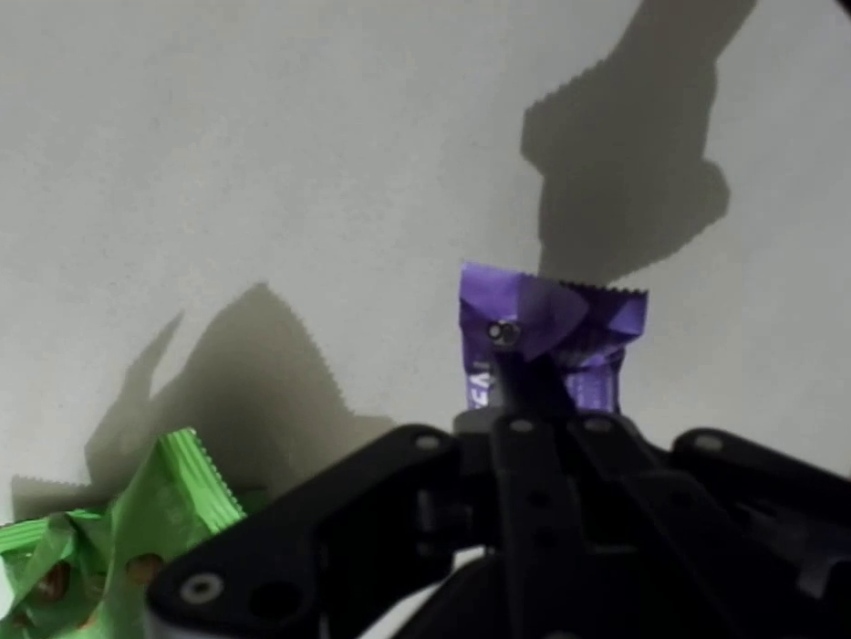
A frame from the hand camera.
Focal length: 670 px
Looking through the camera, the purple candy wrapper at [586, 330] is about 16.6 cm away.
